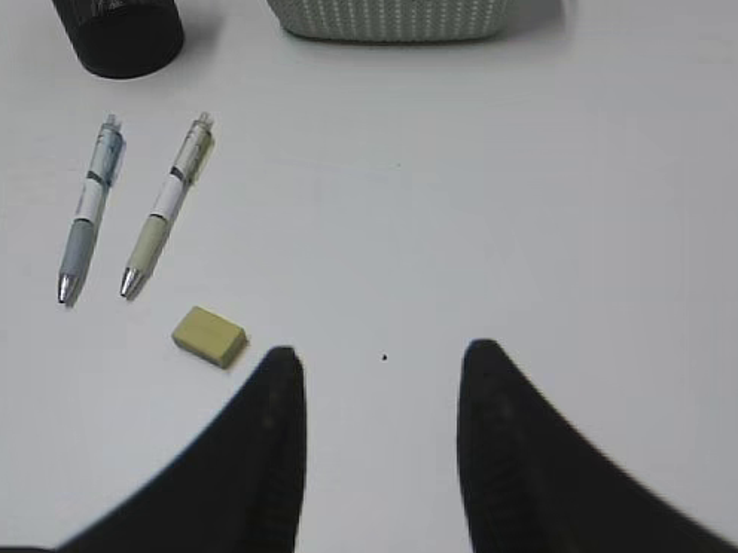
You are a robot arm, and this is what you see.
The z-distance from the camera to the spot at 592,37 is 51.7 cm.
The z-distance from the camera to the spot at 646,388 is 35.8 cm.
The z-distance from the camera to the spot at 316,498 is 33.7 cm.
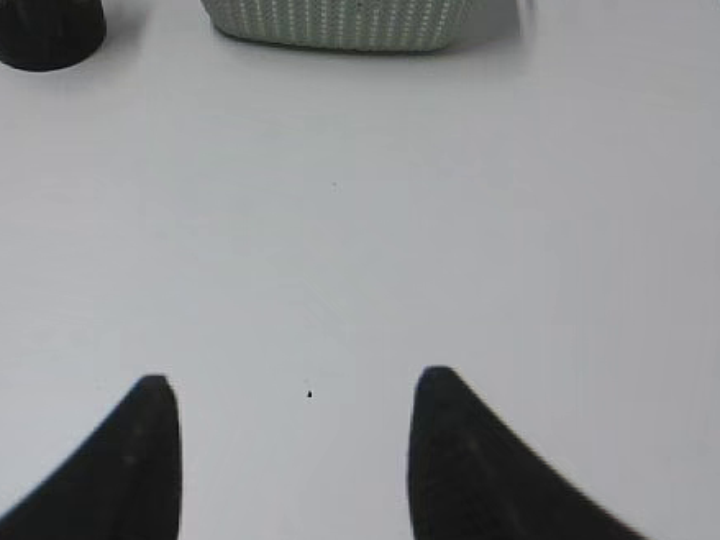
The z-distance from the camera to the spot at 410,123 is 49.7 cm.
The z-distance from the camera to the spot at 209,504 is 34.1 cm.
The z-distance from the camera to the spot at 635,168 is 48.2 cm.
